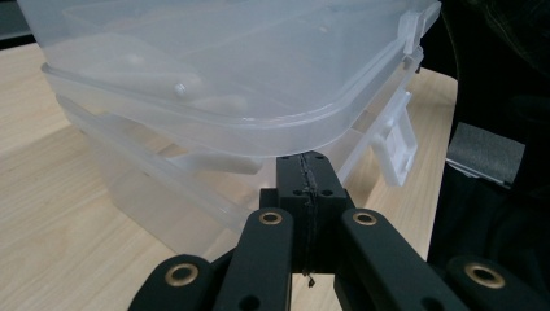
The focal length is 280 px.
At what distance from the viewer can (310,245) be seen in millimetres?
81

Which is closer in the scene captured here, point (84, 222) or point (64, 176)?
point (84, 222)

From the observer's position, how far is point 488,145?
4.876 ft

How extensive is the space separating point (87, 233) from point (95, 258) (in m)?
0.024

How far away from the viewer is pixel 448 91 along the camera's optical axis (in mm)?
479

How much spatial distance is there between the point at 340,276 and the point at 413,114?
0.391 m

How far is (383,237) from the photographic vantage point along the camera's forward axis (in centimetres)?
6.5

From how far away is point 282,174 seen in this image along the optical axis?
0.093 metres

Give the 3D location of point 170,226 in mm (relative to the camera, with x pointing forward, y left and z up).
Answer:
(200, 74, -50)

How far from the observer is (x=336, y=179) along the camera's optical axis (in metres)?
0.089

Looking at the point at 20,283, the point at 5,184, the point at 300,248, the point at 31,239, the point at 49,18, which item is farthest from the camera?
the point at 5,184

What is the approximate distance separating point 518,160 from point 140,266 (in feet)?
5.938

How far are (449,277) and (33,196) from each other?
0.295 metres

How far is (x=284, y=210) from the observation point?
0.248 ft

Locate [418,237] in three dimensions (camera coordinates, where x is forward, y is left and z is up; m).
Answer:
(0.253, -0.130, -0.074)

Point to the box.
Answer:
(214, 84)

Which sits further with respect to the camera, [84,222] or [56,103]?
[56,103]

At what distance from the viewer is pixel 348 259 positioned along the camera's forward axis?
0.072m
